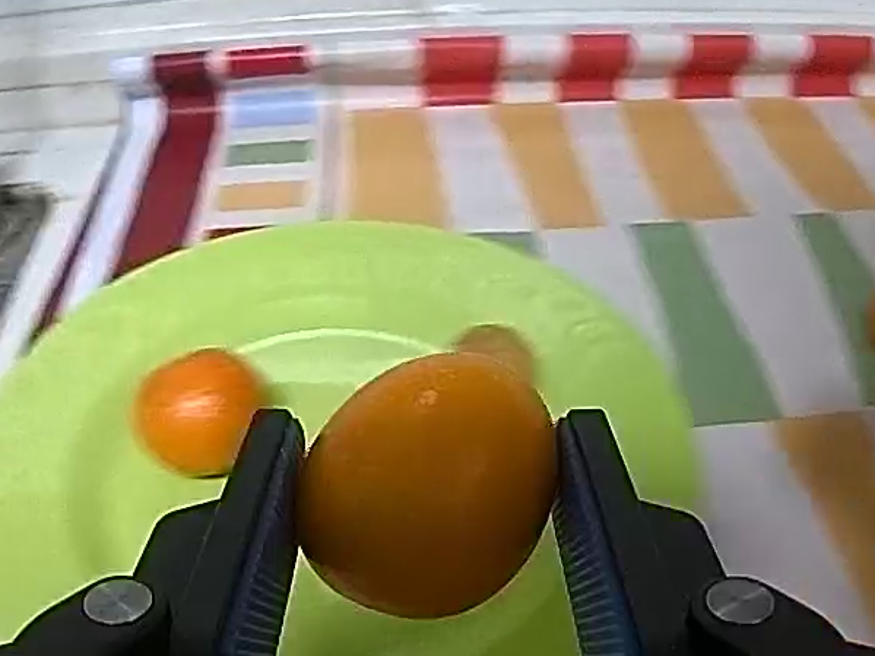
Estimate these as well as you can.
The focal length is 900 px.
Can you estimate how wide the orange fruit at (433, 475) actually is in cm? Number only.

3.1

